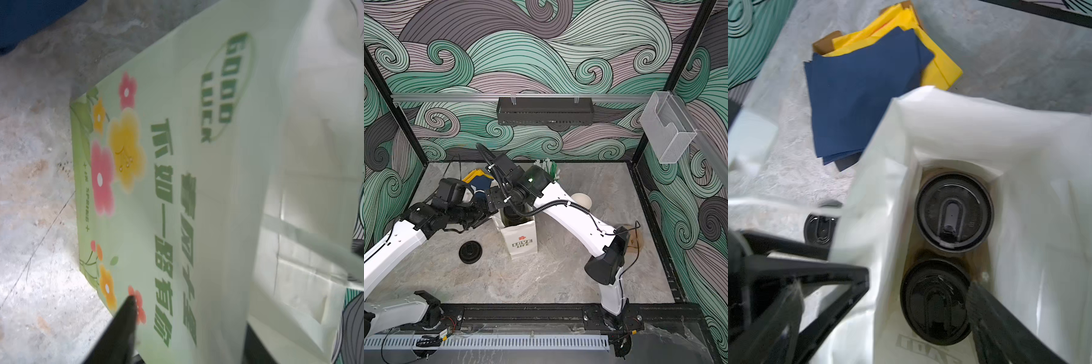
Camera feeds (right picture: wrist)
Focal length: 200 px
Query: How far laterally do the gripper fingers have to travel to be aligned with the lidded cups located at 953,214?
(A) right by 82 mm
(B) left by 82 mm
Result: A
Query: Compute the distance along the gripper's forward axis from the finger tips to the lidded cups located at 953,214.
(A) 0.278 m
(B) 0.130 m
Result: B
